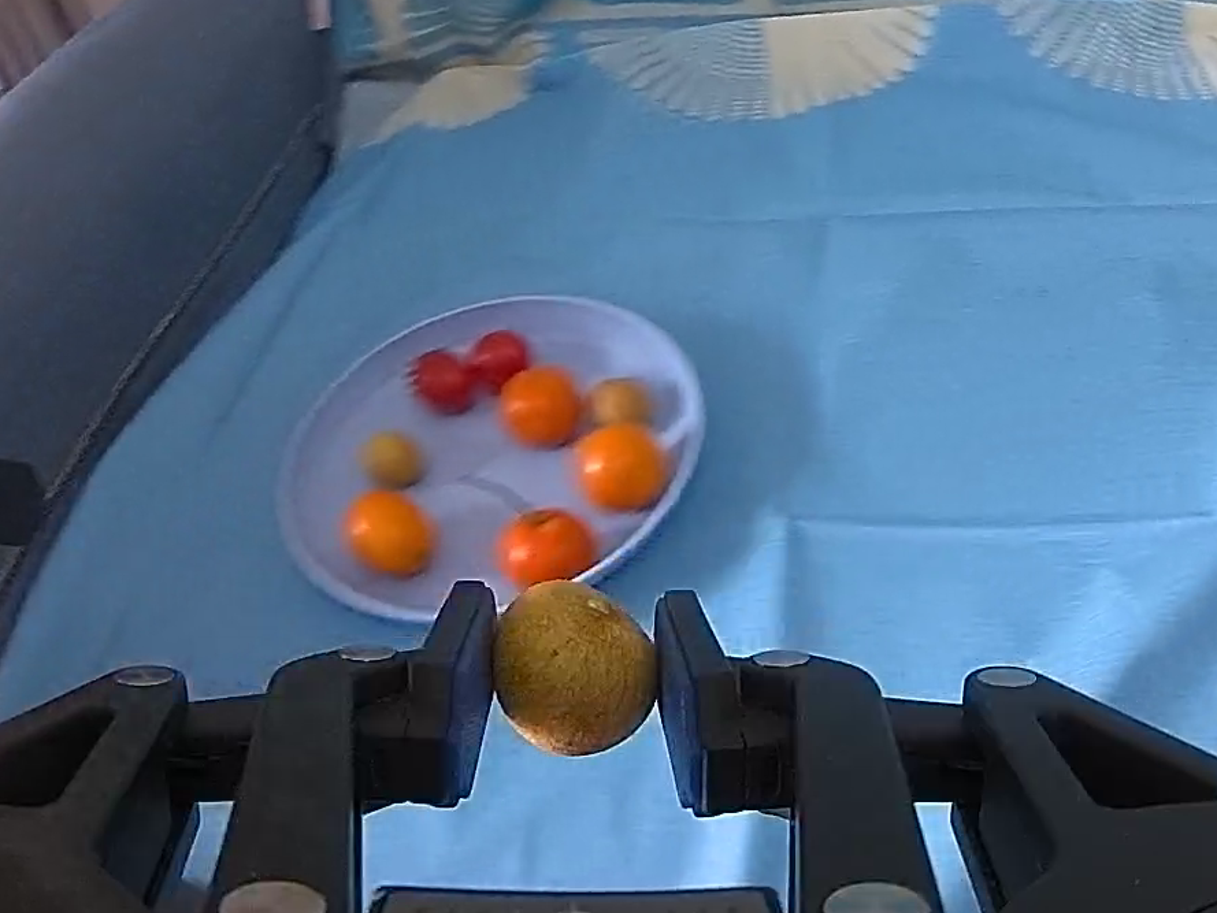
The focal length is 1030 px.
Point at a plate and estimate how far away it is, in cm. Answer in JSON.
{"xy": [478, 482], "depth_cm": 47.0}
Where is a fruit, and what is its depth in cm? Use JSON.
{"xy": [570, 654], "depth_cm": 12.2}
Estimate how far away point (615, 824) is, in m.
0.339
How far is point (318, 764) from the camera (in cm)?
7.7
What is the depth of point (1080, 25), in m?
0.601
